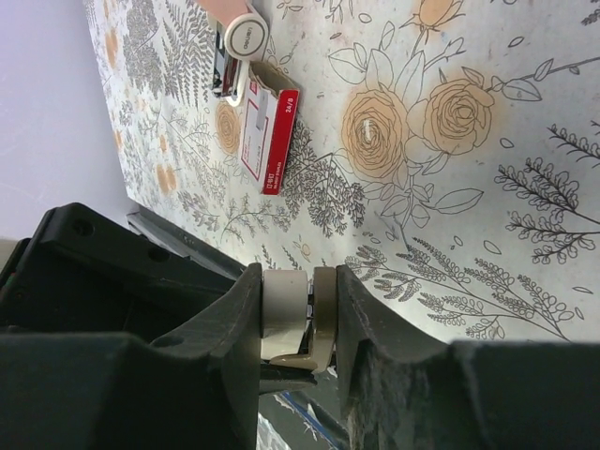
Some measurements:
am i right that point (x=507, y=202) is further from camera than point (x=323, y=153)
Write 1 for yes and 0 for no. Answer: 0
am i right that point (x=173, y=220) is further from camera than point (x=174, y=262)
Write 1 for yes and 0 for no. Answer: 1
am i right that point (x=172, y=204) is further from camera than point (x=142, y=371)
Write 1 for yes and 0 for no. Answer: 1
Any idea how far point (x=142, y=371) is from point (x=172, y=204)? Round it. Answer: 17 inches
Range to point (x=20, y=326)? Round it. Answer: 5 inches
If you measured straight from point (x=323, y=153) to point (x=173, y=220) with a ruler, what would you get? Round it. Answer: 13 inches
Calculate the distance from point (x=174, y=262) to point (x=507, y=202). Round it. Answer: 5 inches
